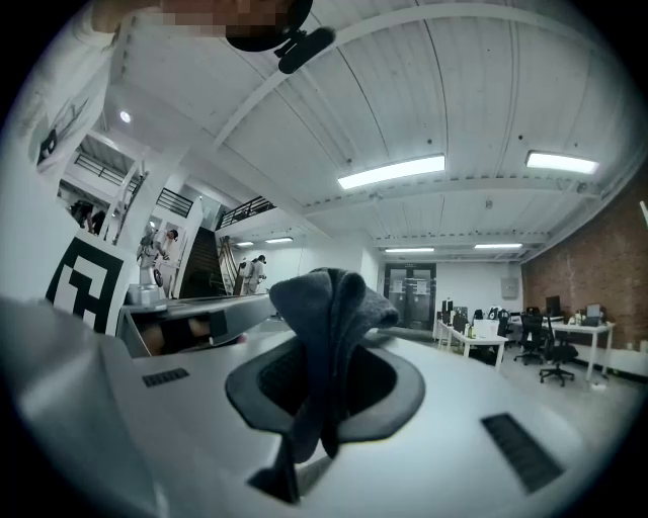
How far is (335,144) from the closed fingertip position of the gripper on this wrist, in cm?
212.0

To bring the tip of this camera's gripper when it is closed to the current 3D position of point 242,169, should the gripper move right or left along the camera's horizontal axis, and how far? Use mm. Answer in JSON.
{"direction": "left", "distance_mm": 1400}

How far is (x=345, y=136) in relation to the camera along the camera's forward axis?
60.01 inches

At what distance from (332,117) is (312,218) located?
2307 mm

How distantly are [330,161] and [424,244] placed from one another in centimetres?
325.1

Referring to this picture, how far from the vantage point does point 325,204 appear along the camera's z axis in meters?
2.908

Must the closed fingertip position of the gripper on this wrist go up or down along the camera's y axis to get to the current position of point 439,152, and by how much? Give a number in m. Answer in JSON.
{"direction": "up", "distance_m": 1.298}

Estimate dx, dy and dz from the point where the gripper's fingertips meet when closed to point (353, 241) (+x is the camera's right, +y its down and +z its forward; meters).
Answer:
(0.639, -0.395, 3.733)

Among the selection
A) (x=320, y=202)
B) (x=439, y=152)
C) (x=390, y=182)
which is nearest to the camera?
(x=439, y=152)

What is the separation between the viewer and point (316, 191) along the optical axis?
267.4 cm

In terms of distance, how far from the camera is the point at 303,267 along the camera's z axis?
4.428 meters

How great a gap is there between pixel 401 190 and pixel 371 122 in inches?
45.24

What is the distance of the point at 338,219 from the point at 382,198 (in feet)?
5.503

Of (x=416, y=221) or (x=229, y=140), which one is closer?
(x=229, y=140)

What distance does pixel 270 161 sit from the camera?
205.9 cm

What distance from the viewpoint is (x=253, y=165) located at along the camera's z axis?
2.156 meters

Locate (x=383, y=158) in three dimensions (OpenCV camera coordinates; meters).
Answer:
(0.701, -1.253, 1.720)

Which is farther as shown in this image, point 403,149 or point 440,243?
point 440,243

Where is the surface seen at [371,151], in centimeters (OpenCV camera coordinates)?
(52.6, -130.2, 165.9)

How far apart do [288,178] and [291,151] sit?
60.6 cm

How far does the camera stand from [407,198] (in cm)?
211.5

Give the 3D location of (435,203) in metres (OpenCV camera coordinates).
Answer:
(1.926, -0.918, 2.341)

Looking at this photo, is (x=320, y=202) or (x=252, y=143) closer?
(x=252, y=143)

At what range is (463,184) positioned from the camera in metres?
1.620

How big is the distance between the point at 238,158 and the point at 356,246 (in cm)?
308.4

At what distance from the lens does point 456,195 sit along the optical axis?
6.566 feet

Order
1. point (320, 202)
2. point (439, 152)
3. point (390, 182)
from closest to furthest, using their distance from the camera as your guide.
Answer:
1. point (439, 152)
2. point (390, 182)
3. point (320, 202)
